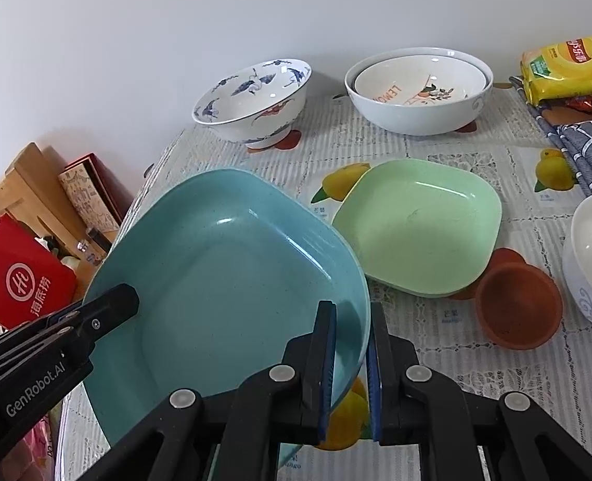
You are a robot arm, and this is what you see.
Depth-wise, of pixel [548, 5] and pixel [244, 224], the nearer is pixel [244, 224].
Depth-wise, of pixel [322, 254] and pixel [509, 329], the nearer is pixel [322, 254].
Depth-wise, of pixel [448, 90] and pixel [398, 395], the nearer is pixel [398, 395].
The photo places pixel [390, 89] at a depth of 16.6 inches.
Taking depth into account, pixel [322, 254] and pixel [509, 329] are 6.5 inches apart.
